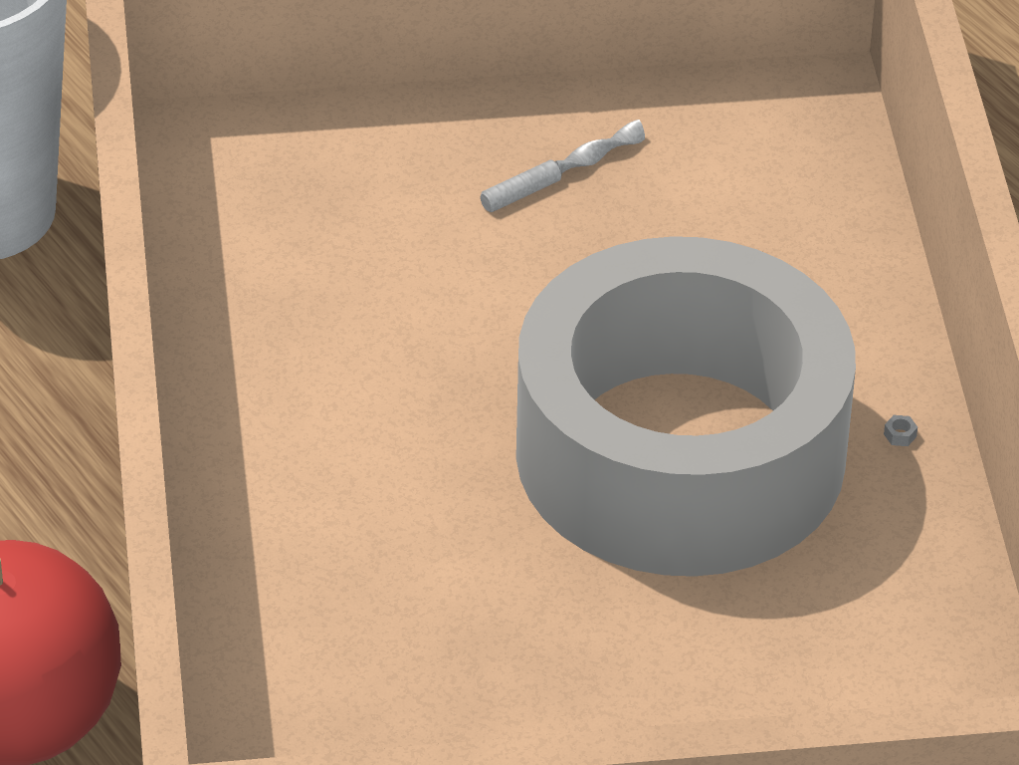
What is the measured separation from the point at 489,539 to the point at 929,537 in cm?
14.5

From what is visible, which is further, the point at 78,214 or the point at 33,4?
the point at 78,214

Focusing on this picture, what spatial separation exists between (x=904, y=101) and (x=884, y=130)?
1.15 inches

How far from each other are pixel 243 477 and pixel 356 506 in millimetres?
40

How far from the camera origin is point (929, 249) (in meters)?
1.474

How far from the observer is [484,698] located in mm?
1335

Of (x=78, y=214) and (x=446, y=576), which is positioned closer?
(x=446, y=576)

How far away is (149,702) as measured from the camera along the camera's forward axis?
1238 millimetres

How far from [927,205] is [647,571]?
0.187 metres

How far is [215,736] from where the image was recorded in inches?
52.08

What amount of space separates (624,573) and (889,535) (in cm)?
8.9

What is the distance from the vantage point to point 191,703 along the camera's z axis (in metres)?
1.332

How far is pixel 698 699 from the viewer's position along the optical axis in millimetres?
1336

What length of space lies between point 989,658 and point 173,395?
0.291 metres

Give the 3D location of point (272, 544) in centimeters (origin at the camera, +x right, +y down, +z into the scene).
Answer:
(-7.8, 5.3, 138.1)

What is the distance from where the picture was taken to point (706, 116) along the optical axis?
1.533m

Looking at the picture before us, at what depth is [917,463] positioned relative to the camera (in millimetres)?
1411

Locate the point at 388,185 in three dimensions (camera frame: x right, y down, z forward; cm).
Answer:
(-4.3, -7.0, 150.4)

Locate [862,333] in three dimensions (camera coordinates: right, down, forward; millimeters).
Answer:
(122, -17, 1455)

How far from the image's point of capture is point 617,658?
1348 millimetres
